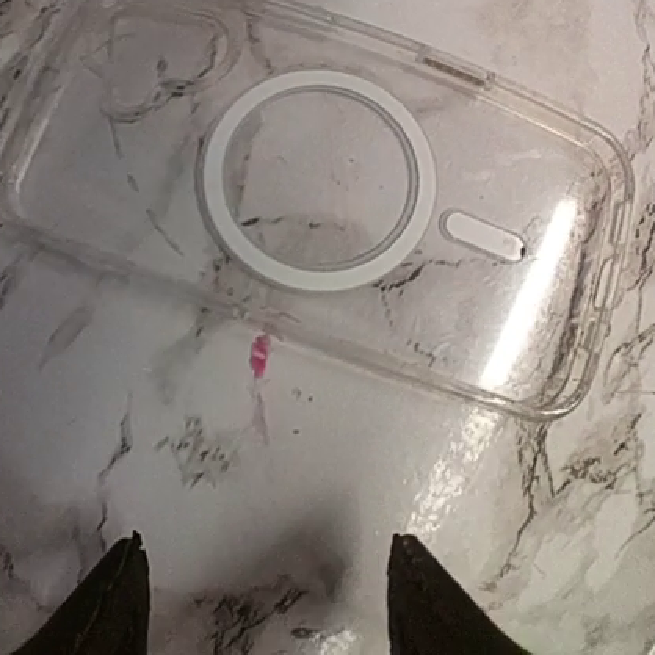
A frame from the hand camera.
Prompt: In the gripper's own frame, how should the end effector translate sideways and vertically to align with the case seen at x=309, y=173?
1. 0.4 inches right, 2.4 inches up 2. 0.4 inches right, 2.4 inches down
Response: 1

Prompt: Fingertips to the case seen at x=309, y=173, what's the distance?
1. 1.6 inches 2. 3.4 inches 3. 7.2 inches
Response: 2

